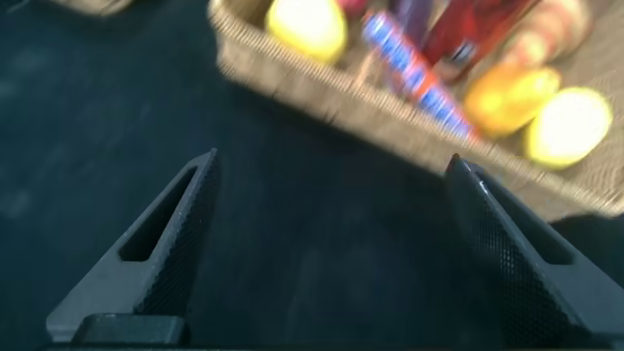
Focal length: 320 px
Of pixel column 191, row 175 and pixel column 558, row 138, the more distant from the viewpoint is pixel column 558, row 138.
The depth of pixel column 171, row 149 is 28.9 cm.
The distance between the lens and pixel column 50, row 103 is 28.2 cm.
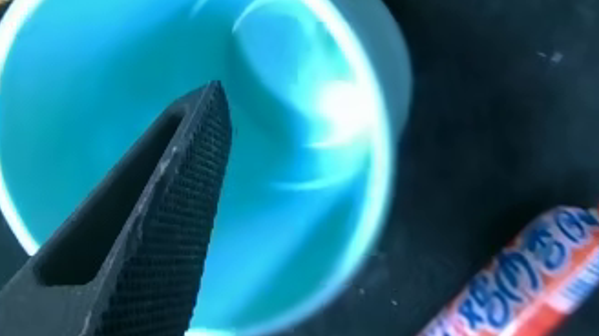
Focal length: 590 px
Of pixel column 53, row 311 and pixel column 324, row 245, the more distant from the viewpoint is pixel column 324, row 245.
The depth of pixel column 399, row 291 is 21.7 cm.
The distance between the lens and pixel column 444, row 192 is 20.1 cm.
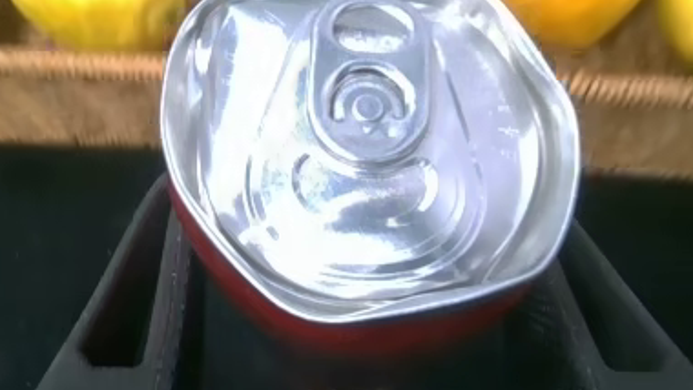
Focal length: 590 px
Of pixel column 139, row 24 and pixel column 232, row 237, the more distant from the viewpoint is pixel column 139, row 24.
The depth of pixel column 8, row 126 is 25.0 cm.
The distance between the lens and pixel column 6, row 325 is 23.4 cm.
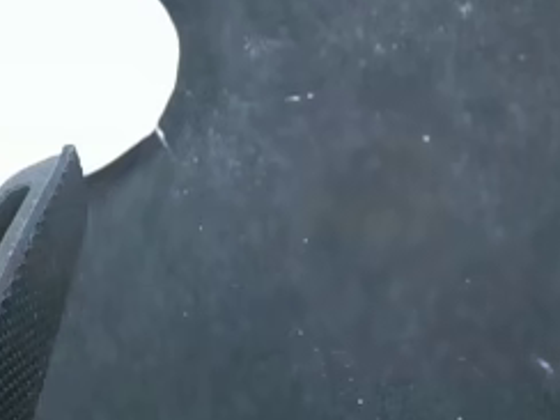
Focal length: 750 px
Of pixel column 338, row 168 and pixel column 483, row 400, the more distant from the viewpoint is pixel column 338, row 168.
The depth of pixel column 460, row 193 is 26.1 cm.
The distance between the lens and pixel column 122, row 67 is 30.8 cm.
